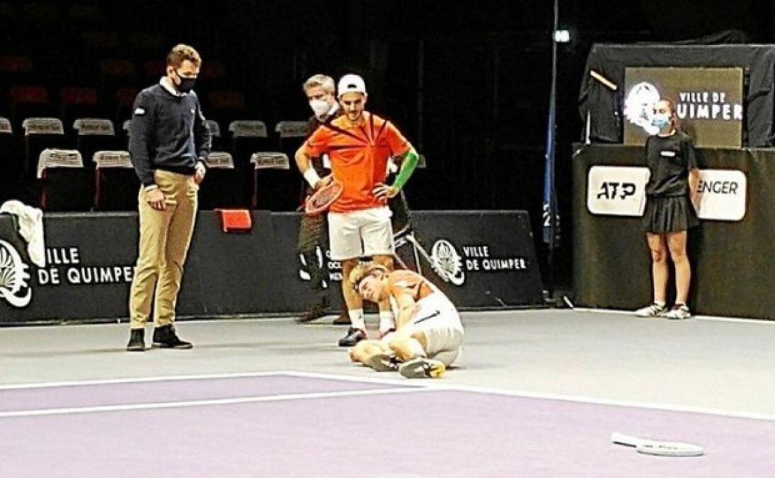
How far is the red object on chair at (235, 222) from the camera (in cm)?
1651.6
